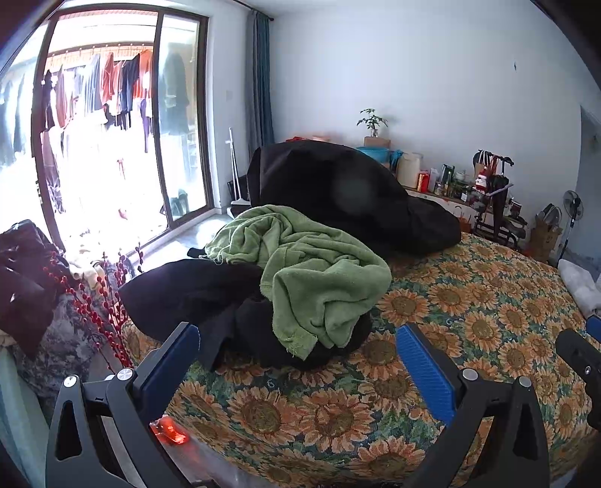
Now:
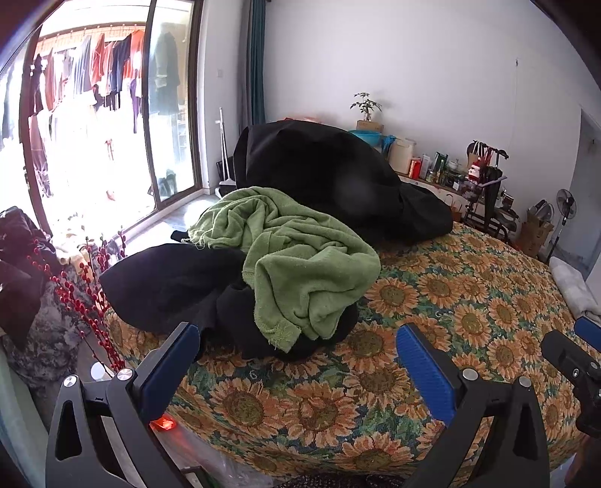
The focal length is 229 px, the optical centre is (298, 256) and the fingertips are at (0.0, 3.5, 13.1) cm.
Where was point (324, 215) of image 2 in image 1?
[337, 231]
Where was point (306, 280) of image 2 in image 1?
[321, 291]
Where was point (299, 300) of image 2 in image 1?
[315, 310]
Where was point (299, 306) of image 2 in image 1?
[315, 316]
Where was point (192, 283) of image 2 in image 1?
[211, 297]
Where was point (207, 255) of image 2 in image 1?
[225, 270]
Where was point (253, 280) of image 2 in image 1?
[271, 293]
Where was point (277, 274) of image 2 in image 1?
[294, 285]
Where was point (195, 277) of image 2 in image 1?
[214, 291]
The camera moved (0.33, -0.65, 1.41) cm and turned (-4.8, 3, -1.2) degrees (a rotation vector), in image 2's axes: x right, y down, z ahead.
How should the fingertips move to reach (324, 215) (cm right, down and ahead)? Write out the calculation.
In image 1: (337, 231)
Lens distortion: small
Without the rotation = (337, 231) rotated by (4.8, -3, 1.2) degrees = (326, 212)
Parallax in y = 212 - 215 = -3 px, too small to triangulate
Depth by eye ~ 29.5 cm
Right of the camera ~ 3.5 cm
Down from the camera ~ -5.4 cm
From the fingertips = (right, down, depth) - fingertips = (3.5, -5.4, 29.5) - (0.0, 3.5, 13.1) = (3.5, -8.9, 16.4) cm
Is that point where the fingertips would close? no
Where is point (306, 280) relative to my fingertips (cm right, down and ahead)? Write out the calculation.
In image 1: (321, 291)
Lens distortion: small
Without the rotation = (321, 291) rotated by (4.8, -3, 1.2) degrees = (308, 272)
Parallax in y = 272 - 280 = -8 px, too small to triangulate
Depth by eye ~ 21.9 cm
Right of the camera = (x - centre x) * depth / focal length = (306 - 298) * 21.9 / 229 = 0.8 cm
Down from the camera = (y - centre y) * depth / focal length = (280 - 256) * 21.9 / 229 = 2.3 cm
From the fingertips = (right, down, depth) - fingertips = (0.8, 2.3, 21.9) - (0.0, 3.5, 13.1) = (0.8, -1.2, 8.8) cm
Is that point where the fingertips would close? no
